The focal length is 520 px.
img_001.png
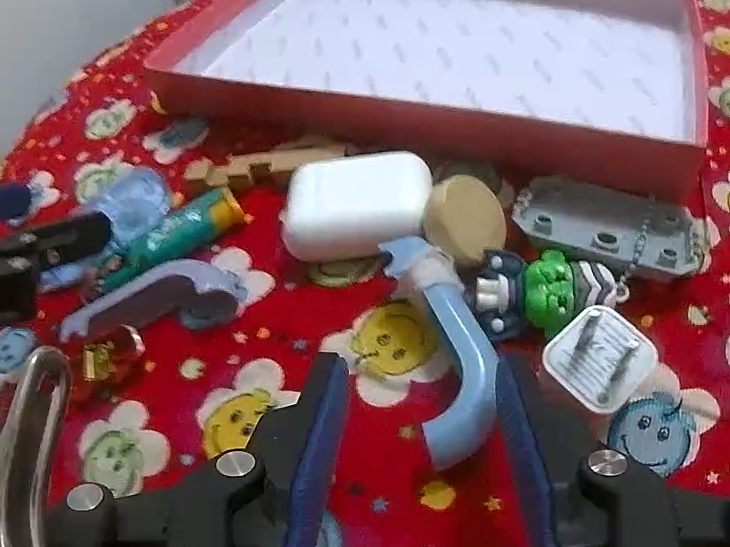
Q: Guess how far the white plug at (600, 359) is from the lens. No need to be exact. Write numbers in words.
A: one hundred thirty millimetres
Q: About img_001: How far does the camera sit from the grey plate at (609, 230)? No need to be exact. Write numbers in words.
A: one hundred seventy-seven millimetres
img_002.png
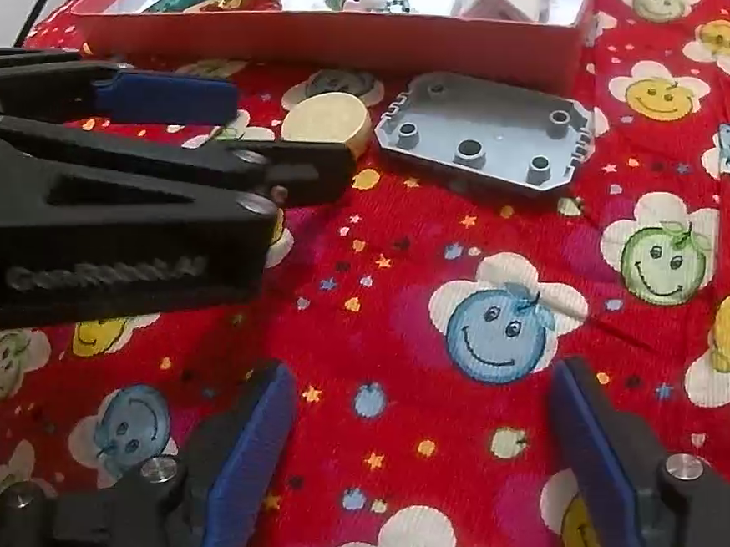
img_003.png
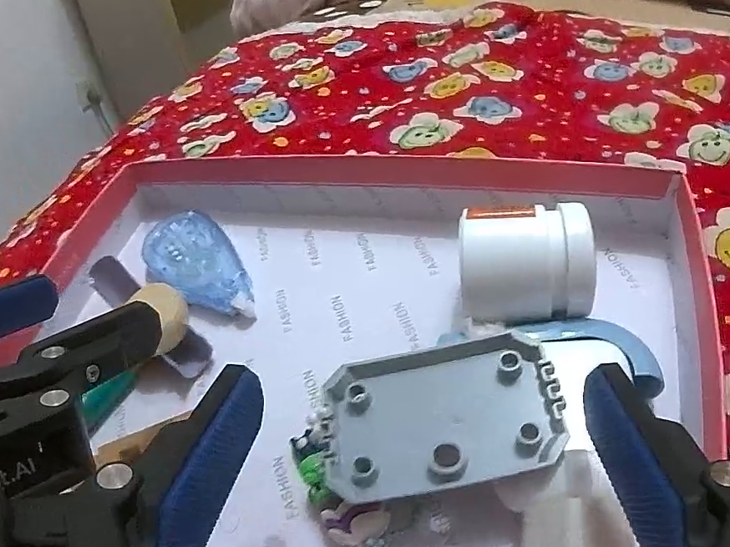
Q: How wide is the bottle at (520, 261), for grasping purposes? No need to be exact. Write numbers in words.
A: forty-three millimetres
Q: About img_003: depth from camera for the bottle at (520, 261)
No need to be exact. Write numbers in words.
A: one hundred fifty-nine millimetres
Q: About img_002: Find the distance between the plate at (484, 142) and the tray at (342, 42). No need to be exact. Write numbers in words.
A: seventy-two millimetres
